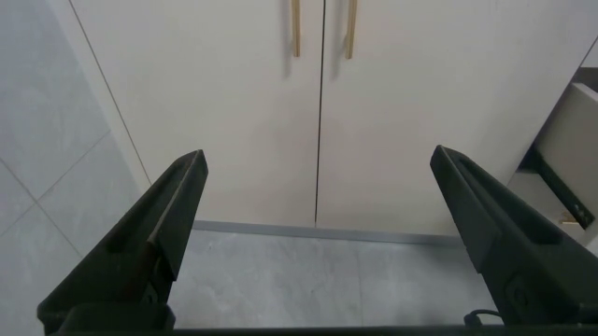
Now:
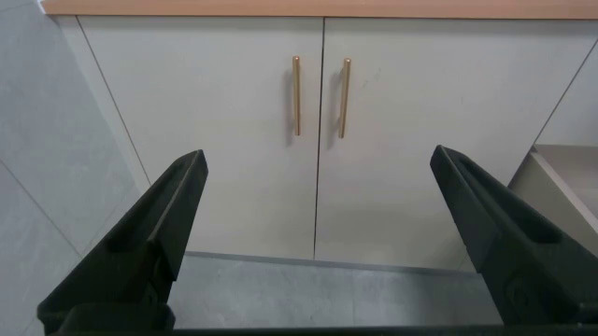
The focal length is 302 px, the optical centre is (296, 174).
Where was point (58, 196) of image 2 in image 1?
[10, 123]
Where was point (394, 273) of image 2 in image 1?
[403, 244]
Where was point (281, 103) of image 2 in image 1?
[278, 17]
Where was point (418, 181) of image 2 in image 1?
[437, 122]
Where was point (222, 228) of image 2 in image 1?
[213, 188]
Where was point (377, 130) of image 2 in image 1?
[390, 52]
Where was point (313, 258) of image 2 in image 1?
[314, 225]
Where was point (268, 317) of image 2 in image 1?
[264, 292]
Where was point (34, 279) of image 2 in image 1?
out of view
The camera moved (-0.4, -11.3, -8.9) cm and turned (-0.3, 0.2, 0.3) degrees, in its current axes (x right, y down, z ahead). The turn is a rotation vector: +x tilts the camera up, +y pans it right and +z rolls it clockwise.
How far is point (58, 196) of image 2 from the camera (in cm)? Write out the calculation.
Match in image 1: (10, 123)
Lens distortion: too large to triangulate
Estimated depth ≈ 51.7 cm
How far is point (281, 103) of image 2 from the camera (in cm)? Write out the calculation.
Match in image 1: (278, 17)
Lens distortion: small
With the camera's turn undone = (278, 17) rotated by (0.3, -0.2, -0.3) degrees = (276, 15)
Disparity in y = 15 − 103 = -88 px
Pixels from centre = 15 − 174 = -159 px
Depth = (focal length × move down − pixels from centre × move ahead) ÷ disparity = (302 × (-11.3) − (-159) × (-8.9)) ÷ (-88) = (-3412.6 − 1415.1) ÷ (-88) = -4827.7 ÷ (-88) = 54.9 cm
